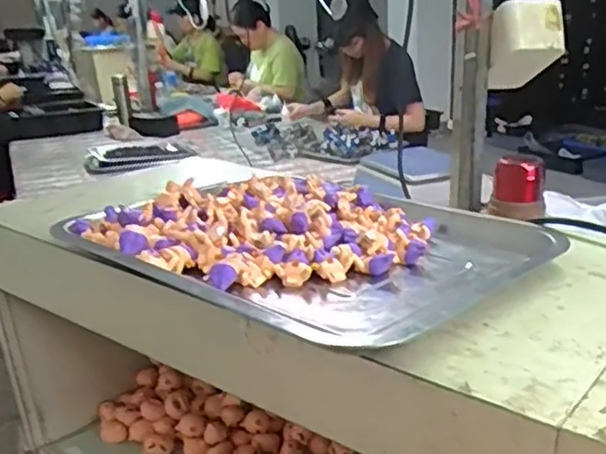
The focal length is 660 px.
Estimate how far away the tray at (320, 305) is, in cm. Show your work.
Edge pixels: (49, 232), (564, 236)
Physical size ≈ 41.7 cm
Size in the image = √((564 − 49)² + (236 − 232)²) = 515 px
Depth = focal length × physical size / size in the image = 660 × 41.7 / 515 = 53.4 cm
